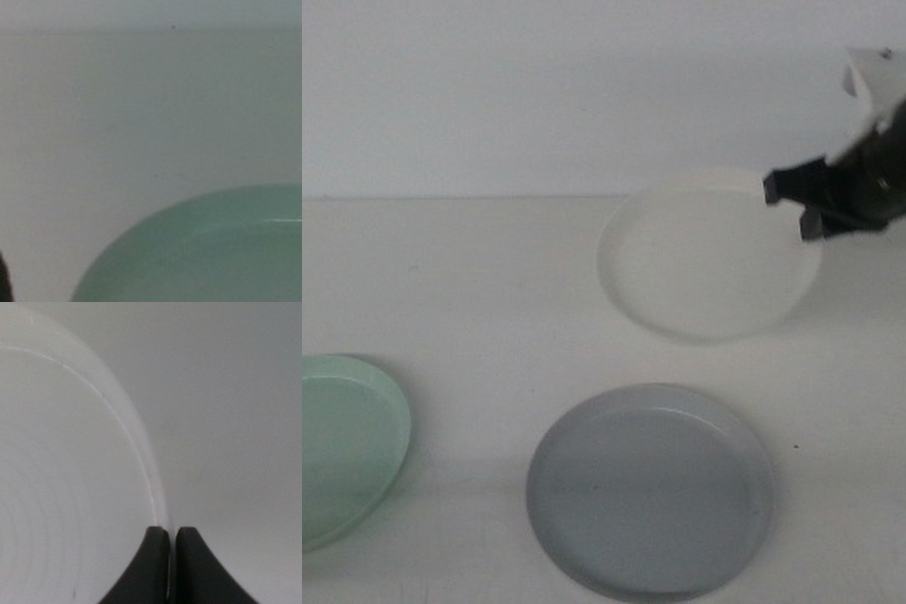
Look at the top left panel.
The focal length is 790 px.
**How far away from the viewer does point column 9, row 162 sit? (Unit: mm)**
489 millimeters

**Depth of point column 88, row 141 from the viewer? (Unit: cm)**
50.6 centimeters

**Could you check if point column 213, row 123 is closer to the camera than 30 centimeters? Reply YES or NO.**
NO

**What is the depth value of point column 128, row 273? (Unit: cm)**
37.8 centimeters

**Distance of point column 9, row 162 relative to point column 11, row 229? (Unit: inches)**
2.7 inches

